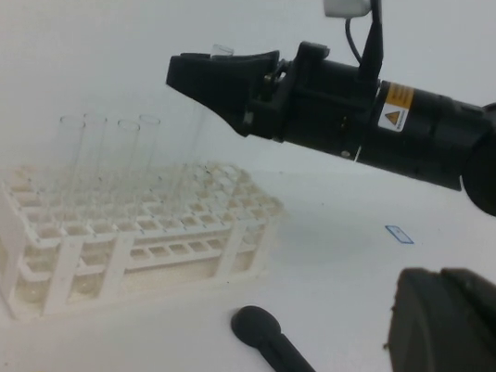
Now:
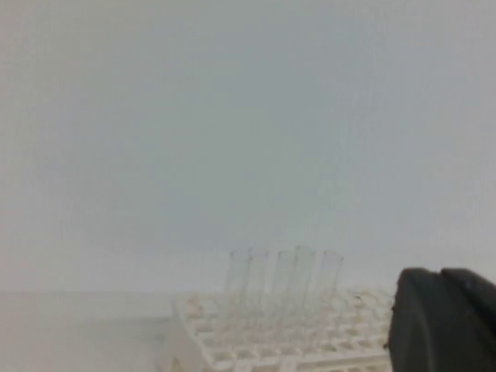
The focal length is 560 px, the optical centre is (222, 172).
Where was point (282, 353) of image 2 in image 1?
[119, 229]
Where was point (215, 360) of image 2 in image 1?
[40, 237]
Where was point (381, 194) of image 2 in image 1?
hidden
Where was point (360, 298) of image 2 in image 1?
[209, 173]
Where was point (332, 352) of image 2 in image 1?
[174, 226]
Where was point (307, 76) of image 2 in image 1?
out of view
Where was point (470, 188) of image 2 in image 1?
hidden
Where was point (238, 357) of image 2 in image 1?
[68, 233]
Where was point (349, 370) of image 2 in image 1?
[189, 244]
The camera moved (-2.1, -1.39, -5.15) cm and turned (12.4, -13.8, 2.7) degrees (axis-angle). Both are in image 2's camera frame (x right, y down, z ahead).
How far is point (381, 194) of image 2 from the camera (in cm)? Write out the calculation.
Same point in image 1: hidden, so can't triangulate
Depth by eye ≈ 71.1 cm
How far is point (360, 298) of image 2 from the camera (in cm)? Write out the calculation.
Same point in image 1: (209, 173)
Lens distortion: small
Corrected for the turn = (209, 173) rotated by (-12.4, 13.8, -2.7) degrees = (351, 296)
Disparity in x = 351 − 360 = -9 px, too small to triangulate
Depth by eye ≈ 57.8 cm
